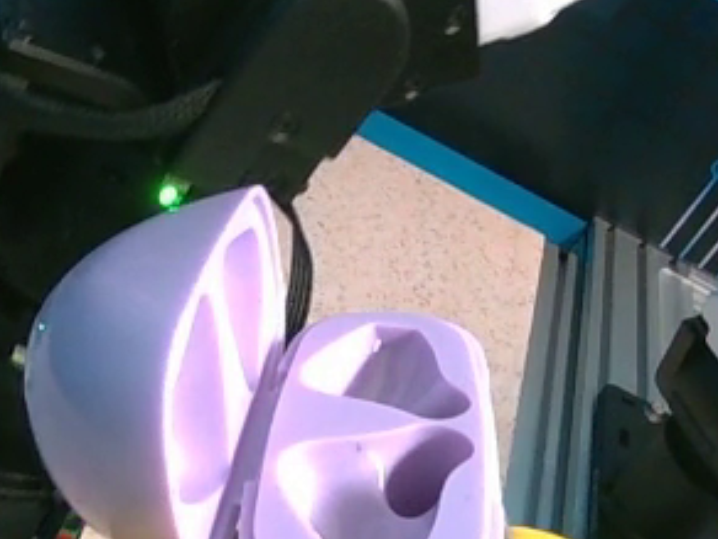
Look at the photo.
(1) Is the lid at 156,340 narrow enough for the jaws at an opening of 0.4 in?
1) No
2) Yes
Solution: 1
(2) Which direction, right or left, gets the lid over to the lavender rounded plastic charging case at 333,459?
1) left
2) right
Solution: 2
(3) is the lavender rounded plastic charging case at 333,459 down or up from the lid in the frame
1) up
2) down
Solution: 2
